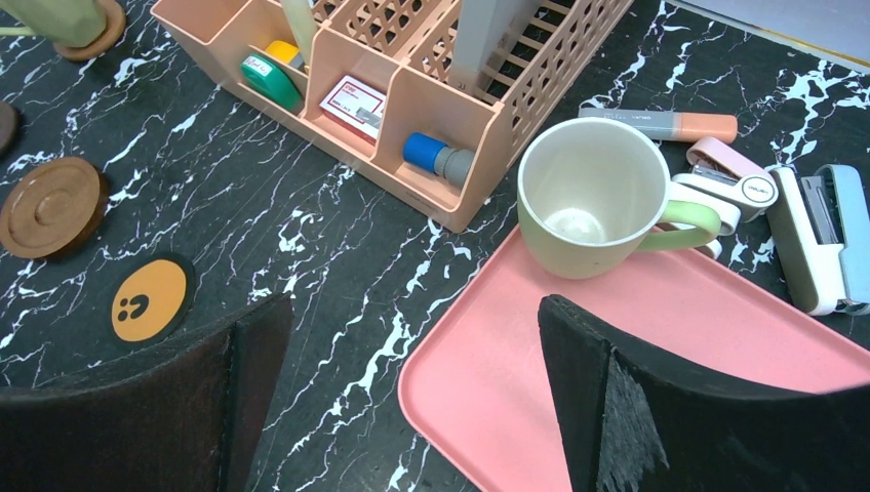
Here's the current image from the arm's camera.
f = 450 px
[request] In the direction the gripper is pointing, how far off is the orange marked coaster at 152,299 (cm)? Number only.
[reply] 13.6
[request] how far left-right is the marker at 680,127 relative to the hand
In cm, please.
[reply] right: 20.1
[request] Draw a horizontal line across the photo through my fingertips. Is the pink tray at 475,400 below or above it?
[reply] below
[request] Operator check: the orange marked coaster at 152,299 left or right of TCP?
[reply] left
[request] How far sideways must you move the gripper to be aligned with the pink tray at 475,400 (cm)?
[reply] right: 3.6
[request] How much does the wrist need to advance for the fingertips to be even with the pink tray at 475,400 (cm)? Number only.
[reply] 3.8
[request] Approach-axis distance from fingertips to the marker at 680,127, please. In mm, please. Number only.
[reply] 209
